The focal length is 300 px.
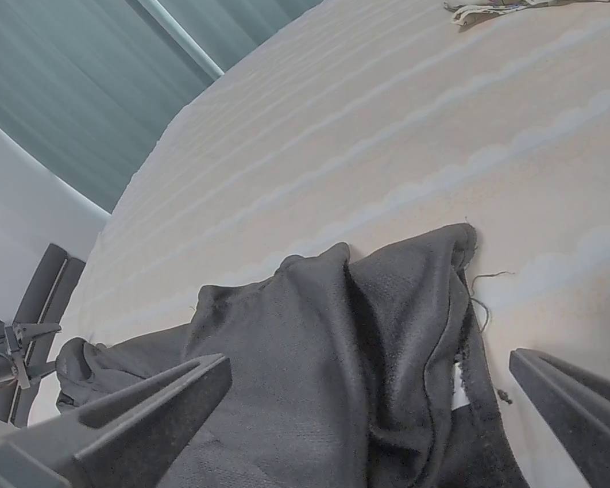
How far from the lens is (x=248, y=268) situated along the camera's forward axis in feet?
0.837

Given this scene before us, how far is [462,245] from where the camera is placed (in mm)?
123

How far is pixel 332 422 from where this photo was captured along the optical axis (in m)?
0.115

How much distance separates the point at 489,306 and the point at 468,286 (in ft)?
0.046

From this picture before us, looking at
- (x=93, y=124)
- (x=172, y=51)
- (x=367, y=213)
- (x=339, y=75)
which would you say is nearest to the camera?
(x=367, y=213)

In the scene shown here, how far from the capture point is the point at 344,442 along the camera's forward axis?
0.354 feet

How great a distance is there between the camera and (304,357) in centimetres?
14.1

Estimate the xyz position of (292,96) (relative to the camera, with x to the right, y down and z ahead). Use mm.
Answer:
(-25, -222, 424)

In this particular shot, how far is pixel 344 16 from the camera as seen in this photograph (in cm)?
54.7

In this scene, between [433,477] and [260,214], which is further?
[260,214]

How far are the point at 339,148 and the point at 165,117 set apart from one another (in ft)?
5.887

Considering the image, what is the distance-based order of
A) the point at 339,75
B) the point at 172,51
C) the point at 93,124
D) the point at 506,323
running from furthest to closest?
the point at 93,124
the point at 172,51
the point at 339,75
the point at 506,323

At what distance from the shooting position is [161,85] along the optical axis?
149.6cm

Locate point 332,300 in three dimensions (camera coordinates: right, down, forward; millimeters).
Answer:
(12, 26, 136)

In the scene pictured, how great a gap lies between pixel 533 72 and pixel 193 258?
0.373 metres

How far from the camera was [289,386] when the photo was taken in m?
0.142

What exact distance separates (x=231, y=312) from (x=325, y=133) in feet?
0.636

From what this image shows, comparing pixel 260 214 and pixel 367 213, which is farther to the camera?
pixel 260 214

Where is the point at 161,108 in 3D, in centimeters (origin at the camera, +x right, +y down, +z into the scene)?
(-88.3, -77.2, 161.9)

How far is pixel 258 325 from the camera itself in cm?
18.2

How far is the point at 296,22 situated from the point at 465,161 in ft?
3.429

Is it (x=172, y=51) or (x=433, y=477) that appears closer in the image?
(x=433, y=477)

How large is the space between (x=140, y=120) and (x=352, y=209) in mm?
1968
